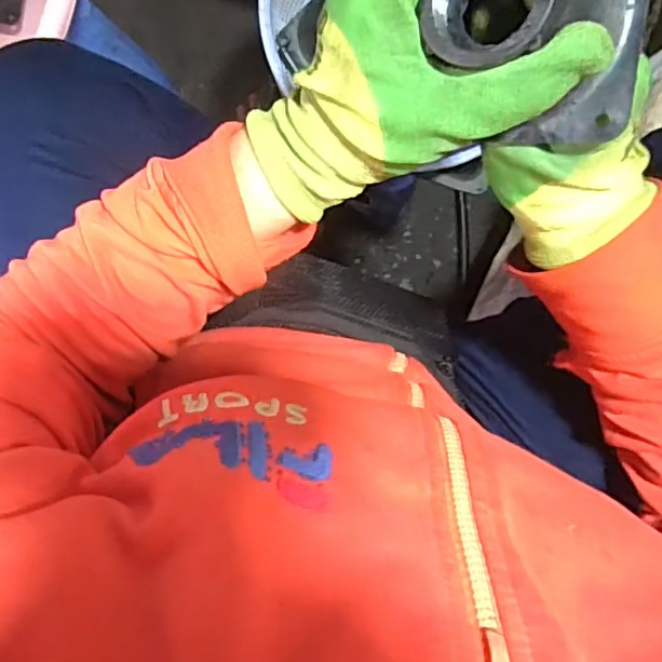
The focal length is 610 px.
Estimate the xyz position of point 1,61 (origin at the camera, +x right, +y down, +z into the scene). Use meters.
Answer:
(-0.241, -0.197, 0.405)

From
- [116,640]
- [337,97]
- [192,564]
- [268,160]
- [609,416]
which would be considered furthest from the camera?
[609,416]

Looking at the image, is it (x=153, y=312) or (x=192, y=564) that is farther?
(x=153, y=312)

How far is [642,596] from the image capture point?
0.782 feet

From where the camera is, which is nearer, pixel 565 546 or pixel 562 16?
pixel 562 16

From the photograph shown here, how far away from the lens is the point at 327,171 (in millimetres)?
257

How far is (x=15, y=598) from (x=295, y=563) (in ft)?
0.25

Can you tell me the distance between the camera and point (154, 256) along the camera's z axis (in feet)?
0.89

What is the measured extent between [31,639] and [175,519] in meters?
0.05

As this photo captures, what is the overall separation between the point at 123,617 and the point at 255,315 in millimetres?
275

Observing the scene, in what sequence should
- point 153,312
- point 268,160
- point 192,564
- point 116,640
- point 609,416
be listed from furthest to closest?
point 609,416 → point 153,312 → point 268,160 → point 192,564 → point 116,640

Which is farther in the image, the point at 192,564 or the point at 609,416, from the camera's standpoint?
the point at 609,416

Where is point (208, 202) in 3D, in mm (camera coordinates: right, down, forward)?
(-55, -57, 258)

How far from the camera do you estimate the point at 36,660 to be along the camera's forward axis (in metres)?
0.14

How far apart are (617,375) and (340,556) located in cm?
20.1

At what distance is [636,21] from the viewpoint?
227 millimetres

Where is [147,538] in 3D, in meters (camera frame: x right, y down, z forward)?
(-0.054, 0.059, 0.175)

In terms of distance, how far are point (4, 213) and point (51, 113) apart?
8.5 cm

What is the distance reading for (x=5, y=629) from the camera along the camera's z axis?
0.14m

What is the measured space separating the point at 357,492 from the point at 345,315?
0.21 metres

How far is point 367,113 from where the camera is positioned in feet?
0.75

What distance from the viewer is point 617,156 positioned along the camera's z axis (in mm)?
270

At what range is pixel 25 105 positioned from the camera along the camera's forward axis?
1.371 ft
